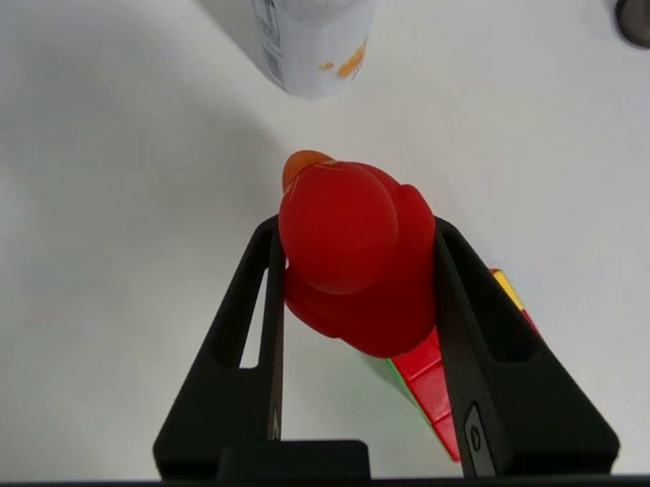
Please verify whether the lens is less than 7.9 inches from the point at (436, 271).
yes
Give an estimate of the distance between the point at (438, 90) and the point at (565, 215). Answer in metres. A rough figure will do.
I'd say 0.09 metres.
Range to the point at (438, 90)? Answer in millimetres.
The camera is 233 millimetres from the point at (438, 90).
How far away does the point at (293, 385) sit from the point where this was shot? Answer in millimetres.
Maybe 221 millimetres.
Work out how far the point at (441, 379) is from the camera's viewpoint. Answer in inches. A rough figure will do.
Its depth is about 6 inches.
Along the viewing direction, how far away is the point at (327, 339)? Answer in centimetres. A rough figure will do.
Approximately 22 centimetres.
